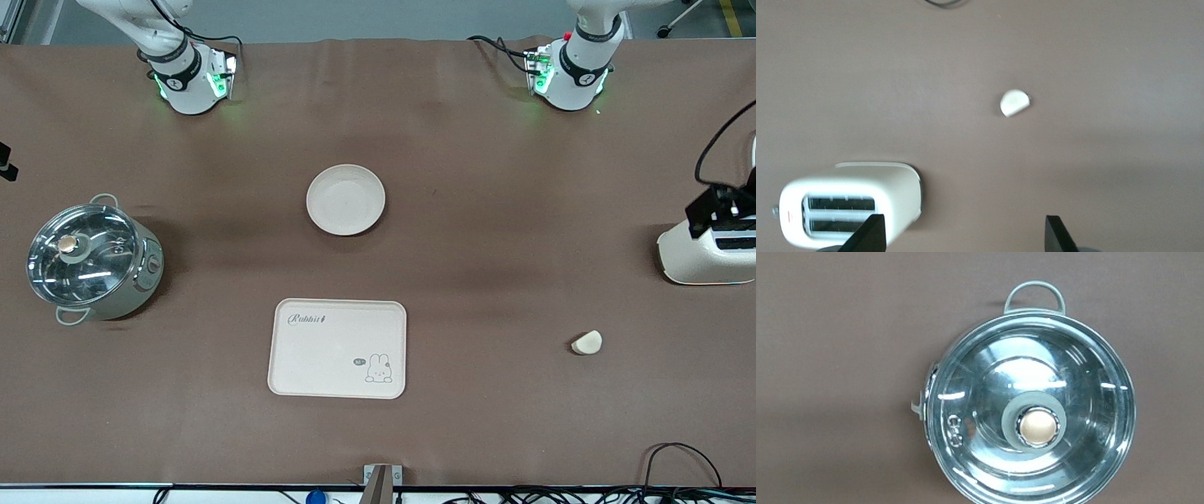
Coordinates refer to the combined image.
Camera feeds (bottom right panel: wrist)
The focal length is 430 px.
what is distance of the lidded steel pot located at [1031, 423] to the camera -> 0.441 m.
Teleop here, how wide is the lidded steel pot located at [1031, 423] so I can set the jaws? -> 0.242 m.
